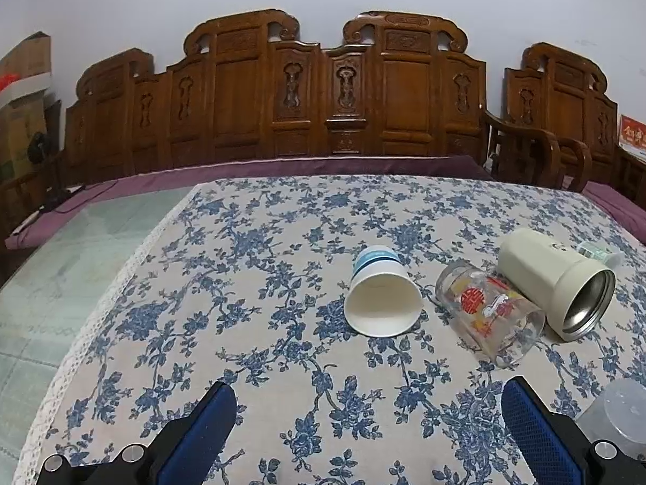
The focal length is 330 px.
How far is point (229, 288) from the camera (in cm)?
36.8
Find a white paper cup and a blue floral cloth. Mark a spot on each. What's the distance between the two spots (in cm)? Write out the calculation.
White paper cup: at (384, 303), depth ≈ 30.5 cm
Blue floral cloth: at (369, 484), depth ≈ 20.1 cm
Offset in the image plane ≈ 12.3 cm
Depth offset = 30.5 - 20.1 = 10.4 cm
Straight-line distance = sqrt(offset in the image plane^2 + depth offset^2) = sqrt(12.3^2 + 10.4^2) = 16.1 cm
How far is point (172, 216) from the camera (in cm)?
52.4
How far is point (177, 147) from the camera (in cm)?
118.0
